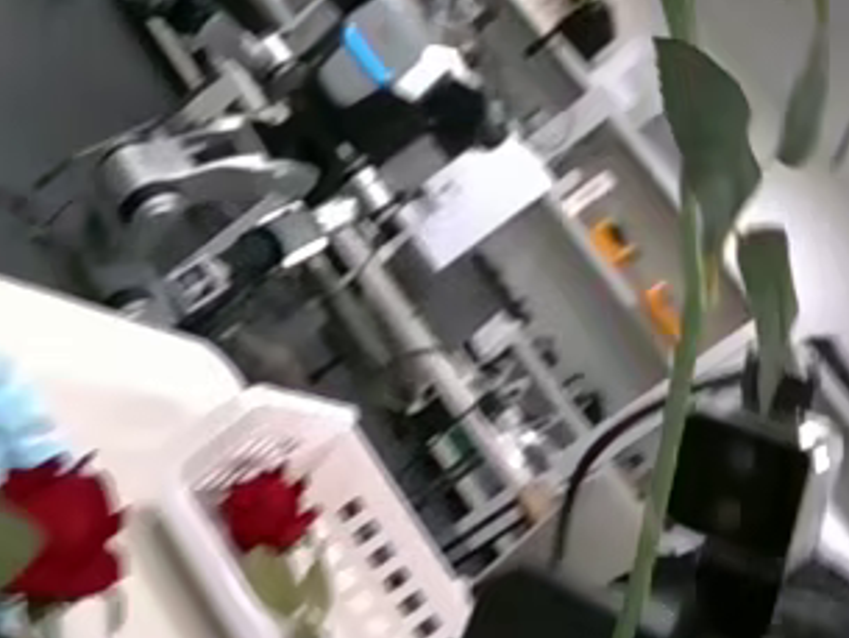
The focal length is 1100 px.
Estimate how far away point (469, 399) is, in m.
3.023
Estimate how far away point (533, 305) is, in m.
6.083
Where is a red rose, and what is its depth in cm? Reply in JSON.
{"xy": [271, 511], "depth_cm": 84.4}
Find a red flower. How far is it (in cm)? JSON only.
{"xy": [76, 519], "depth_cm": 49.8}
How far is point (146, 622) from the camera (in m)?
0.696
